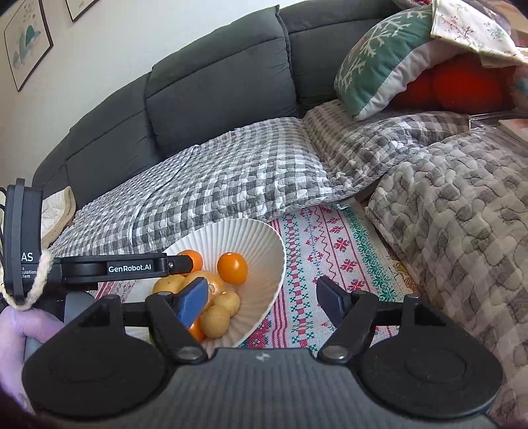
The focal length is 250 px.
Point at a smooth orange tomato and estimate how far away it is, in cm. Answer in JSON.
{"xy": [231, 267], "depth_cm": 25.8}
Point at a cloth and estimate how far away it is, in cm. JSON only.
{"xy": [449, 209], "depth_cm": 16.5}
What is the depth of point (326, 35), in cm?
60.8
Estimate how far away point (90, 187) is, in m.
0.943
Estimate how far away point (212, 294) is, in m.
0.233
